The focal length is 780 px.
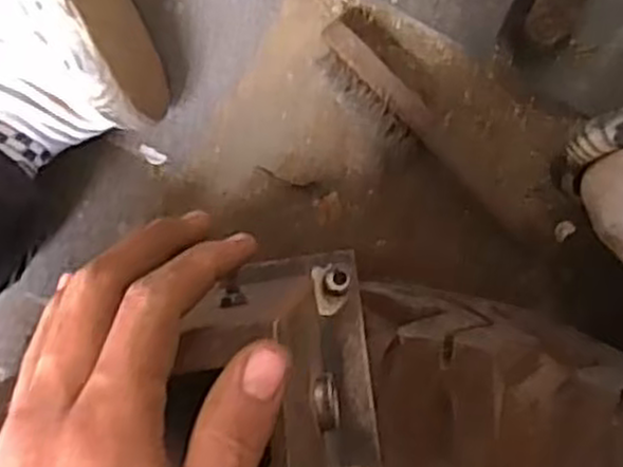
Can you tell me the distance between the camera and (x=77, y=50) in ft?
1.826

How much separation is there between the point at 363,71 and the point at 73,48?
203mm

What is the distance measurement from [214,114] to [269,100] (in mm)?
45

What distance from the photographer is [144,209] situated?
2.098 feet

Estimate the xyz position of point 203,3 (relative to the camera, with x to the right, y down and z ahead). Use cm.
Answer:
(-8.6, -18.6, 62.9)

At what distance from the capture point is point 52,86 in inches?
22.64

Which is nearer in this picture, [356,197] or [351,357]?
[351,357]

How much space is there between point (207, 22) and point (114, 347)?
1.377 ft

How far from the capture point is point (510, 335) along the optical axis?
44.6cm

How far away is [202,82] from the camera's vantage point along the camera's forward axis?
2.078 feet

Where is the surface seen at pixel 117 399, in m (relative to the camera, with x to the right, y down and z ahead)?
(-0.056, 0.049, 0.255)

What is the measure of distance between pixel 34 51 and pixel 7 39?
0.022 metres

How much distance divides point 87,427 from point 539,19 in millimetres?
428

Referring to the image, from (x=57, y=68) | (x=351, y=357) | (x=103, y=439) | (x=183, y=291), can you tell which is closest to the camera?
(x=103, y=439)

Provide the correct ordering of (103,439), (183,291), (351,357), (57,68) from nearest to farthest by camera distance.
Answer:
(103,439) → (183,291) → (351,357) → (57,68)

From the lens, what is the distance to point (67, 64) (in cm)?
56.6

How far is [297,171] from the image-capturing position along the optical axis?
2.058ft

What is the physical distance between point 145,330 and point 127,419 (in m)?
0.027

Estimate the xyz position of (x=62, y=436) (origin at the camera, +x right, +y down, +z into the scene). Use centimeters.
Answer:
(-7.1, 5.8, 25.3)

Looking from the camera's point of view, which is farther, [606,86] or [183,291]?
[606,86]

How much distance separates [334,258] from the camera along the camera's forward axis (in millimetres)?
441

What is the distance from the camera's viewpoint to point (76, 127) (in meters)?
0.601
